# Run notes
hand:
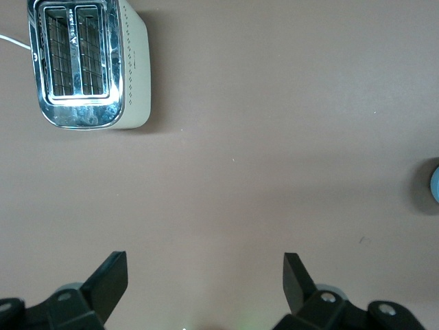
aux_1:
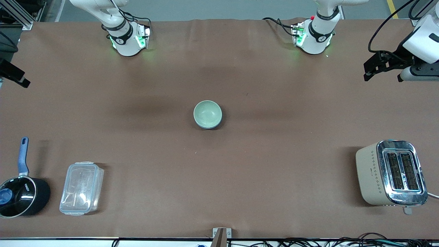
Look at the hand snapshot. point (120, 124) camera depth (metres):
0.483
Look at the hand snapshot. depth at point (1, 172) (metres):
0.656
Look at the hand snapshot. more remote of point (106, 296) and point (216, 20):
point (216, 20)
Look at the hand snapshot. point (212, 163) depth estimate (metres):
0.633
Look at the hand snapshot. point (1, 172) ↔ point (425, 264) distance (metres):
1.074
